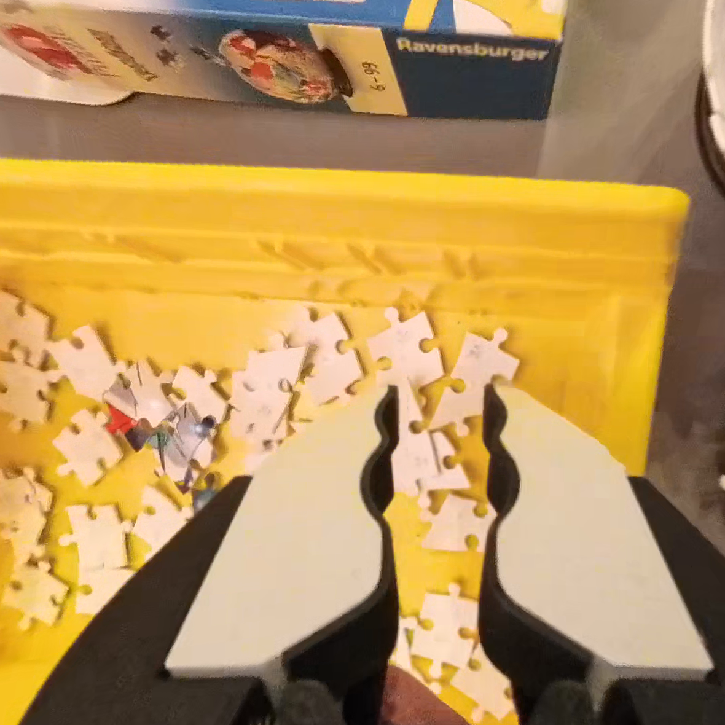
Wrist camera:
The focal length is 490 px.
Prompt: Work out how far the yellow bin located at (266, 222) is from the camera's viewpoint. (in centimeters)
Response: 12.1cm

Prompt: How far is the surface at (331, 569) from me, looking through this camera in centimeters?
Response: 7.3cm

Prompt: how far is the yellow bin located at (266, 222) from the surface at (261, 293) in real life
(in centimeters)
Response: 8.8cm

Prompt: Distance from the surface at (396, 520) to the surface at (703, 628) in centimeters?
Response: 14.8cm

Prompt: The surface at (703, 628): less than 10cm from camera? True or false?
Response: true

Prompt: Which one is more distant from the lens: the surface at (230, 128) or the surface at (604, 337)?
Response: the surface at (230, 128)

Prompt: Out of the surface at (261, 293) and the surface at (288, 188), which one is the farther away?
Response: the surface at (261, 293)

